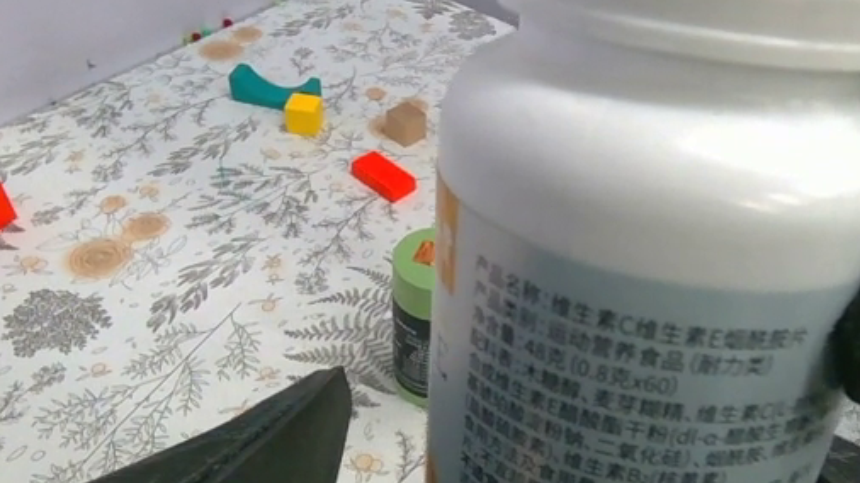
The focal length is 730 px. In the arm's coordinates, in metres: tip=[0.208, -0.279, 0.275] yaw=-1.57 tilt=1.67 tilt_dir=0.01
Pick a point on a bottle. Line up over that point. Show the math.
Bottle: at (682, 148)
Going straight down, the gripper lands: below the picture
Gap right in the picture ≈ 0.003 m
Gap up in the picture ≈ -0.045 m (measured parallel to the ground, though from here the point appears above the landing spot)
Picture right, in the arm's axes = (cos(yaw), sin(yaw)) = (cos(-1.57), sin(-1.57)) = (0.001, -1.000)
Picture up, in the arm's axes = (-sin(yaw), cos(yaw)) = (1.000, 0.001)
Move = gap right * picture right + gap up * picture up = 0.003 * (0.001, -1.000) + (-0.045) * (1.000, 0.001) = (-0.045, -0.003) m
Target = tip + move = (0.208, -0.279) + (-0.045, -0.003) = (0.163, -0.282) m
Distance to move = sqrt((-0.045)^2 + (-0.003)^2) = 0.045 m
Lined up before the move (within 0.02 m)? 0.045 >= 0.02, so no
